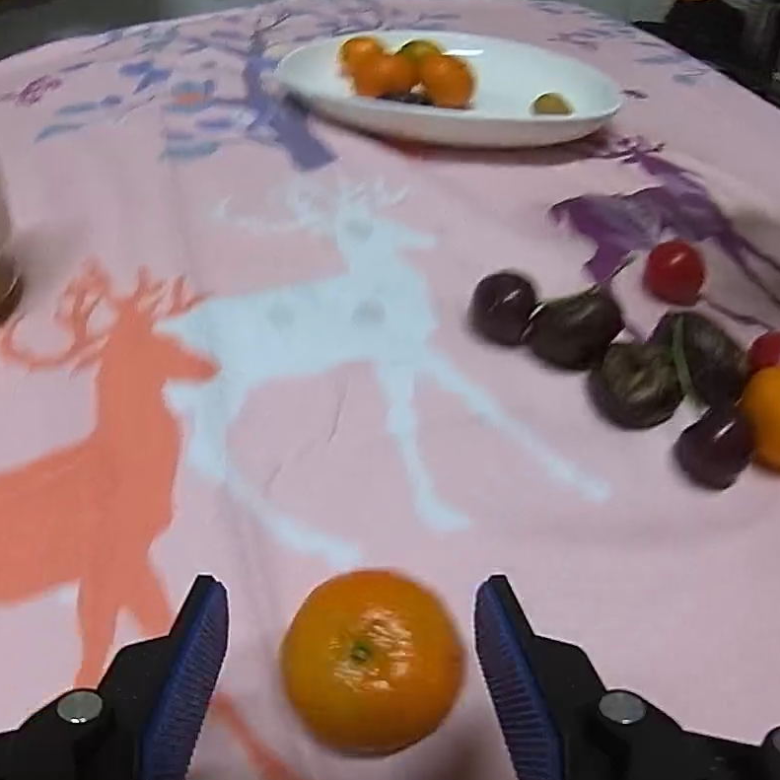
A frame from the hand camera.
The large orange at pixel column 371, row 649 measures 4 cm across.
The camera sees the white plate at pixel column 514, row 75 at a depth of 44 cm.
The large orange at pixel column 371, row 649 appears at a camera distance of 13 cm.
